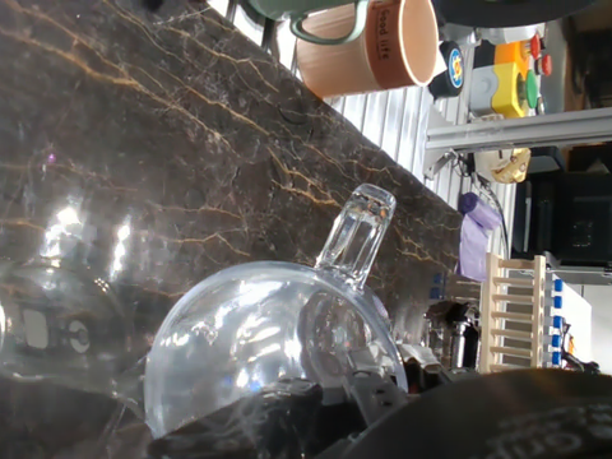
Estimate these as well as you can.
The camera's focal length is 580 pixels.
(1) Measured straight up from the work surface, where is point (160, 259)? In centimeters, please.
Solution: about 0.0 cm
